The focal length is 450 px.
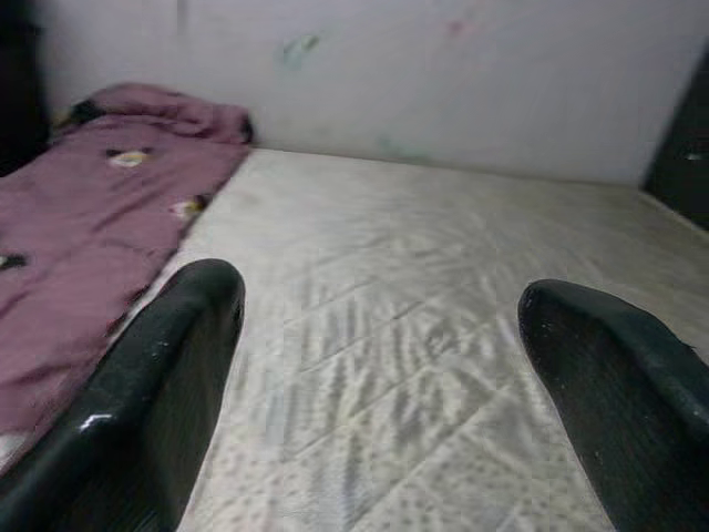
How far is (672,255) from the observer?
1.032 metres

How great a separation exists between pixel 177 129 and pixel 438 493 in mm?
1116

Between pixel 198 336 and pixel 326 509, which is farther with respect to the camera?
pixel 326 509

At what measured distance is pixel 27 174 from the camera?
94.1 centimetres

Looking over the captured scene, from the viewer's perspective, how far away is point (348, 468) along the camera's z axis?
484mm

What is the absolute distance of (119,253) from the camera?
75.0 cm

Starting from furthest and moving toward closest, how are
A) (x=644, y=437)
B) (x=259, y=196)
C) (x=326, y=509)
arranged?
1. (x=259, y=196)
2. (x=326, y=509)
3. (x=644, y=437)

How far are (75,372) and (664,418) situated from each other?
62.9cm

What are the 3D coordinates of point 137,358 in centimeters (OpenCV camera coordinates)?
(-3.1, 1.3, 6.3)

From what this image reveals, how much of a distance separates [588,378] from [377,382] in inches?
21.05

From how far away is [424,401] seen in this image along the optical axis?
575 mm

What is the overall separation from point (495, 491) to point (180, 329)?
0.500m

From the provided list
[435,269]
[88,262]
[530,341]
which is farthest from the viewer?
[435,269]

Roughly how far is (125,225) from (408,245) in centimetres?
53.9

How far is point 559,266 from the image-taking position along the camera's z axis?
926 mm

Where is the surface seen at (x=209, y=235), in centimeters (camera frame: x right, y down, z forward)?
(-28.3, -6.0, 87.3)

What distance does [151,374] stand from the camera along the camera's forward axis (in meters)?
0.061

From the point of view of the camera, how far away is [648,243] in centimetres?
107.7

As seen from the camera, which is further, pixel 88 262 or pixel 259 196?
pixel 259 196

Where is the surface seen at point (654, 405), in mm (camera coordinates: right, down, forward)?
(41, 19, 62)

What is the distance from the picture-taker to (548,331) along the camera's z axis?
0.298ft

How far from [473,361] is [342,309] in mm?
214

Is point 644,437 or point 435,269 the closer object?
point 644,437
